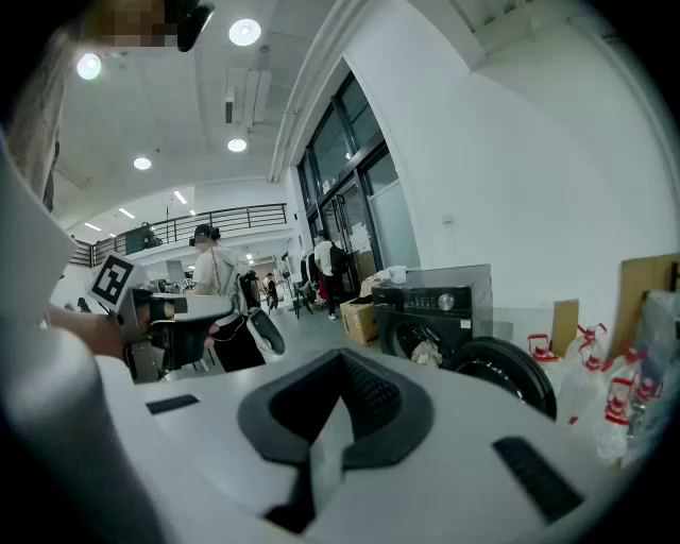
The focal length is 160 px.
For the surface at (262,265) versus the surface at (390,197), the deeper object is the surface at (262,265).
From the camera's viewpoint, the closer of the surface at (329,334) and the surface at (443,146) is the surface at (443,146).
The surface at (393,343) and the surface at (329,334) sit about 1.62 meters from each other.
